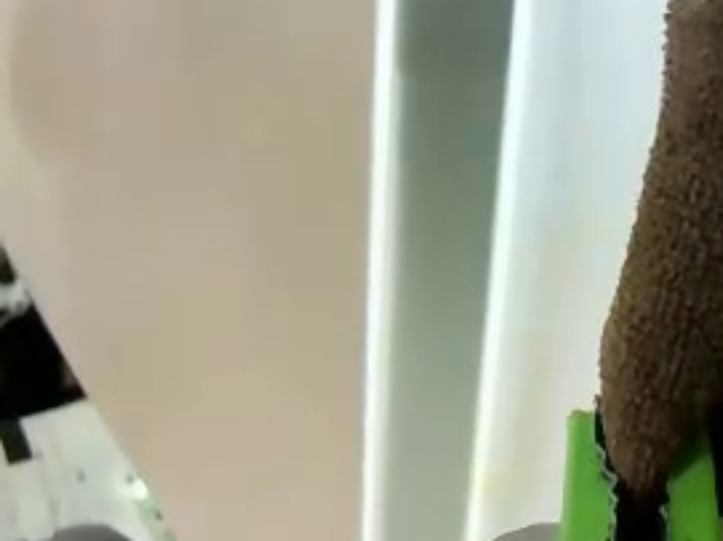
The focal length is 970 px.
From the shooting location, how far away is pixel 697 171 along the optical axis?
0.382 feet

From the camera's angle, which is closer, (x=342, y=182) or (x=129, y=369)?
(x=342, y=182)

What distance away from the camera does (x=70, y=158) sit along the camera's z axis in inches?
22.49

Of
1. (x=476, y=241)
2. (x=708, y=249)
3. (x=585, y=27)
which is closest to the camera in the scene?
(x=708, y=249)

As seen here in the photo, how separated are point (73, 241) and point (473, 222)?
0.451m

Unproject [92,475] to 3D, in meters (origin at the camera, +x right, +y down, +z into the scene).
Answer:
(-0.246, 0.188, 0.856)

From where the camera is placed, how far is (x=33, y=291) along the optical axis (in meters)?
0.797

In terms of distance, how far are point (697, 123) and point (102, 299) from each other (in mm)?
507

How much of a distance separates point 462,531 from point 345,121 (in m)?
0.121

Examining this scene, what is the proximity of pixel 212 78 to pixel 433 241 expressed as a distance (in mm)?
162

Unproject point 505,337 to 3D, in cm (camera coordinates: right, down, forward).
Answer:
(3.4, 1.6, 23.3)

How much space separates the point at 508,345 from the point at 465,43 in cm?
7.4

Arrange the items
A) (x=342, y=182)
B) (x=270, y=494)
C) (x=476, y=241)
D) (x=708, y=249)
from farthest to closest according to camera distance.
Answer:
(x=270, y=494) > (x=342, y=182) > (x=476, y=241) > (x=708, y=249)

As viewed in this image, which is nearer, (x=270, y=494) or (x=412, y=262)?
(x=412, y=262)

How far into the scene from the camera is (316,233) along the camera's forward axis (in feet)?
1.008

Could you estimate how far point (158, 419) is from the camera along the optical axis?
1.747 feet

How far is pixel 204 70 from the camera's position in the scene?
358 mm

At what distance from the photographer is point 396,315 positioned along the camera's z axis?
0.231 meters

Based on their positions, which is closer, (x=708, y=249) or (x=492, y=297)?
(x=708, y=249)

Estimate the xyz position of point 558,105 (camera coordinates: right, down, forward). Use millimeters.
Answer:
(41, -34, 197)

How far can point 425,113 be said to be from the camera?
208 millimetres

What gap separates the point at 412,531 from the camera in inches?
10.33

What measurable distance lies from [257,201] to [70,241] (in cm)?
31.8
